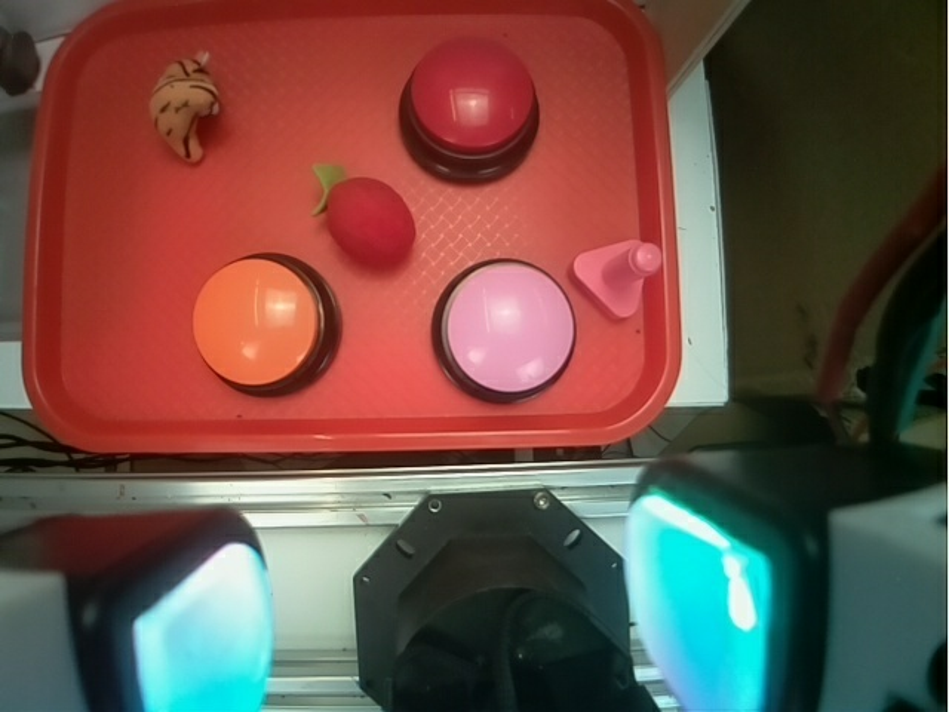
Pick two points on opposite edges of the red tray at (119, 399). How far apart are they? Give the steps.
Real size ≈ 40.9 cm
Edge pixels: (28, 226), (675, 226)
Size in the image = 675 - 28 = 647 px
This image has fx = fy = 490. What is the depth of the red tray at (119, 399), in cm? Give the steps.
Depth = focal length × real size / size in the image = 490 × 40.9 / 647 = 31.0 cm
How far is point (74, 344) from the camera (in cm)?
30.0
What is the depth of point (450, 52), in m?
0.281
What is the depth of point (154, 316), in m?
0.300
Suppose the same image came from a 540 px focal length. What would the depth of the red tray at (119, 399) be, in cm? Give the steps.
Depth = focal length × real size / size in the image = 540 × 40.9 / 647 = 34.1 cm
